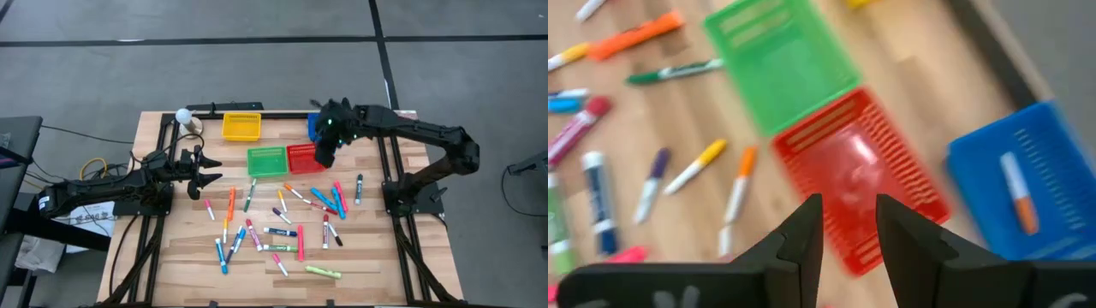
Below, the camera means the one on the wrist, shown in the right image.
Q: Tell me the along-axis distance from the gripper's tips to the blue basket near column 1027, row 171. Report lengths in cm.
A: 18.7 cm.
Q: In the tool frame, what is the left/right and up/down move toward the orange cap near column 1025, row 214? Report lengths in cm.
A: Right: 20.7 cm, down: 10.7 cm.
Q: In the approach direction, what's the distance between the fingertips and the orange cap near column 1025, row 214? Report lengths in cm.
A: 15.8 cm.
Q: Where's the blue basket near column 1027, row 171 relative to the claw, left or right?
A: Right.
